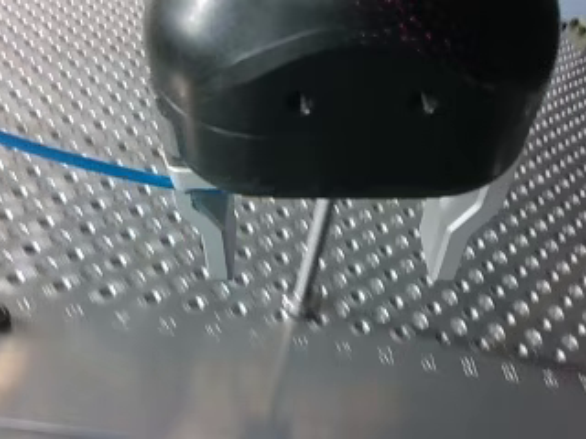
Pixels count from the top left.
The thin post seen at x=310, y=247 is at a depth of 24.7 cm.
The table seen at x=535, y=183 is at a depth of 41.4 cm.
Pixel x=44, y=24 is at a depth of 46.3 cm.
